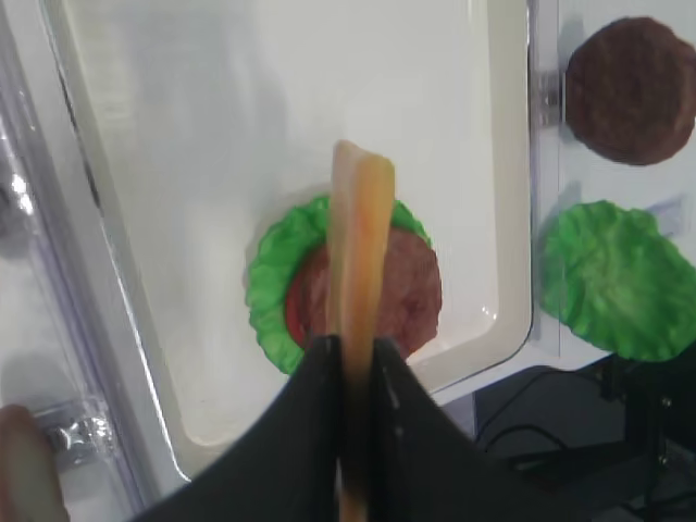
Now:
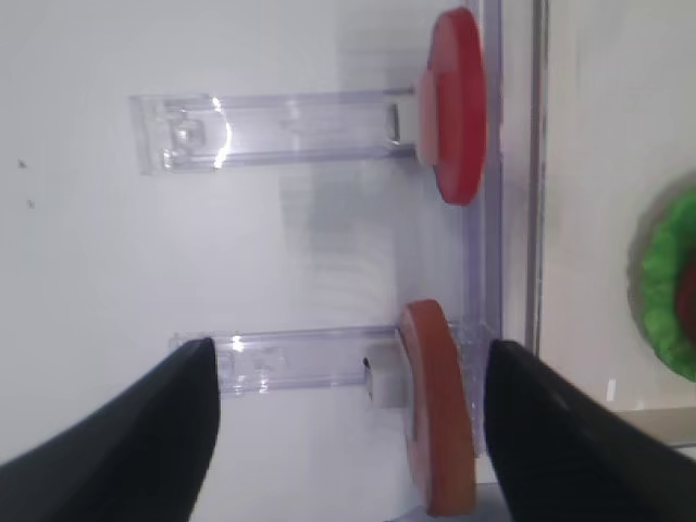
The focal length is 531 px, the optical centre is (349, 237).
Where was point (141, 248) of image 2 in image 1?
out of view
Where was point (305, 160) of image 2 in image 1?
out of view
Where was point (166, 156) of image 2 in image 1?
out of view
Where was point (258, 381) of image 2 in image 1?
out of view
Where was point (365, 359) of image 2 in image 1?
out of view
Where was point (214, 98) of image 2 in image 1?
out of view
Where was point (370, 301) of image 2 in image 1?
out of view
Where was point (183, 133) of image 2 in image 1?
out of view
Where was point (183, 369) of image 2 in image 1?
on the gripper
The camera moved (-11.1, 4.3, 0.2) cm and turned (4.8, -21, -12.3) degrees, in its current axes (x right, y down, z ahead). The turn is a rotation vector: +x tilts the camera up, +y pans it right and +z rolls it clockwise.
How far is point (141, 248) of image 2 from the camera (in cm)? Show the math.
Match in image 1: out of view, so can't triangulate
Depth: about 28.9 cm
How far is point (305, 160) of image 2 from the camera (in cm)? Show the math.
Match in image 1: out of view, so can't triangulate
Depth: about 28.2 cm
